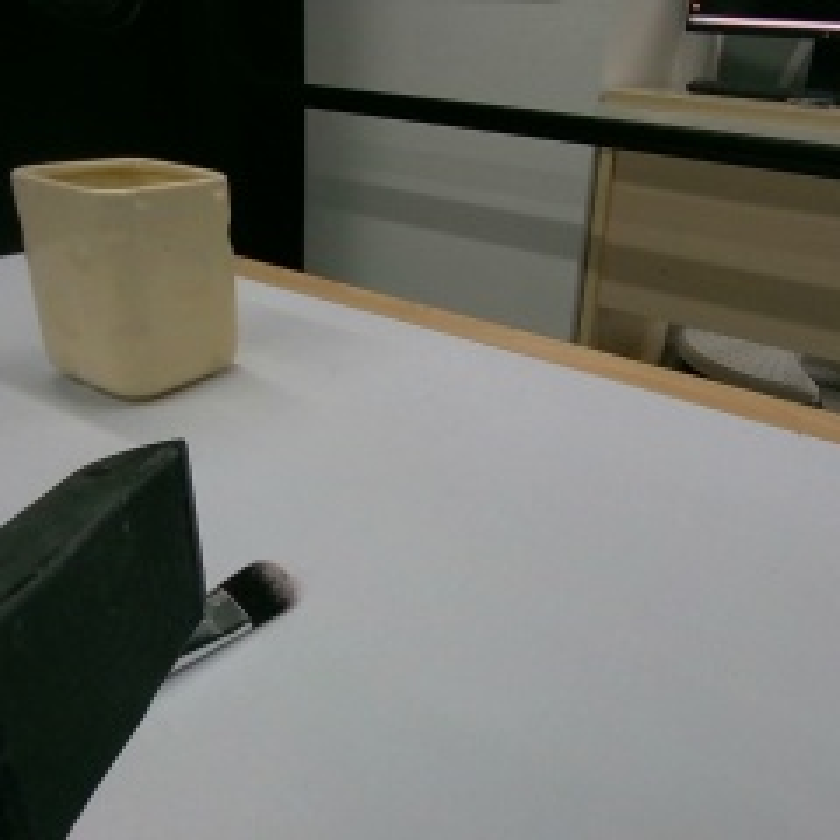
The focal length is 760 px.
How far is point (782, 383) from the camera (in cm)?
185.7
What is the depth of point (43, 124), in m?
1.089
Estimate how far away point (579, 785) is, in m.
0.206
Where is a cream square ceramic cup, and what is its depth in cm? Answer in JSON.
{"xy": [120, 215], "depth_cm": 34.9}
